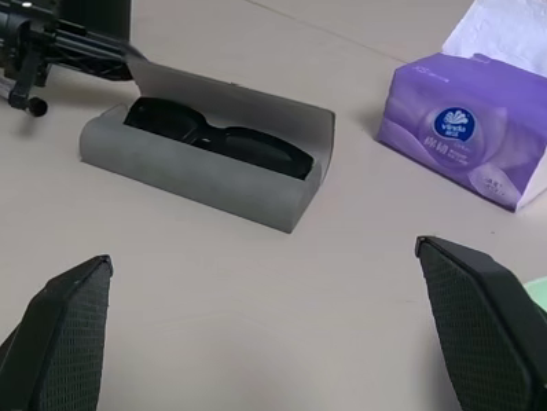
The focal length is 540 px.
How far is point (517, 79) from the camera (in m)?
0.373
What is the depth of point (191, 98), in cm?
37.8
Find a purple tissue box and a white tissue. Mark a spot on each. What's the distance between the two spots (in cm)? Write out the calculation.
Purple tissue box: at (498, 128), depth ≈ 35.6 cm
White tissue: at (520, 29), depth ≈ 38.3 cm
Offset in the image plane ≈ 8.2 cm
Depth offset = 38.3 - 35.6 = 2.7 cm
Straight-line distance = sqrt(offset in the image plane^2 + depth offset^2) = sqrt(8.2^2 + 2.7^2) = 8.6 cm
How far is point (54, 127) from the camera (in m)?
0.397
